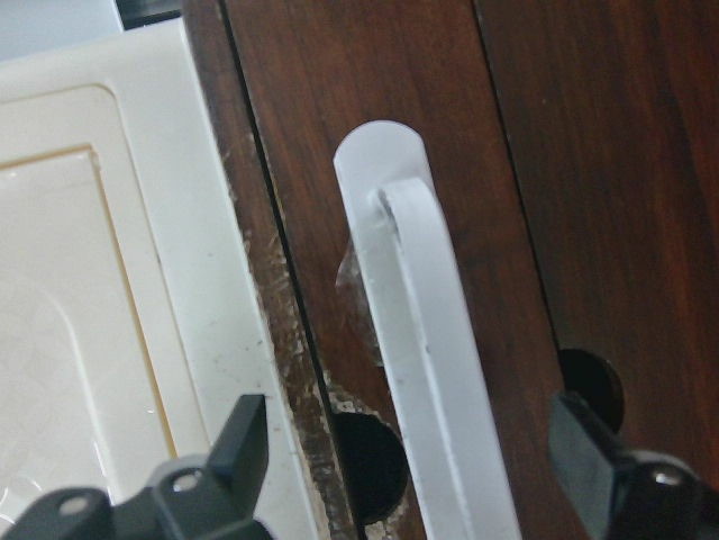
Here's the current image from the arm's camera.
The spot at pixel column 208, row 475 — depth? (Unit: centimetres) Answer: 10.0 centimetres
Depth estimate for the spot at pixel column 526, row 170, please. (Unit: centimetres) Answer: 17.4 centimetres
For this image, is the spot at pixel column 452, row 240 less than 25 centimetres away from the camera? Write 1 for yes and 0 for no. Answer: 1
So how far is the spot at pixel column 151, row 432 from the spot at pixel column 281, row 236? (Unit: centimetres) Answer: 7.8 centimetres
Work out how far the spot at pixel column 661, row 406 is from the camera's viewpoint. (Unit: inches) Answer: 7.1 inches
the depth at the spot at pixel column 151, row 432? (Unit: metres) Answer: 0.174 metres
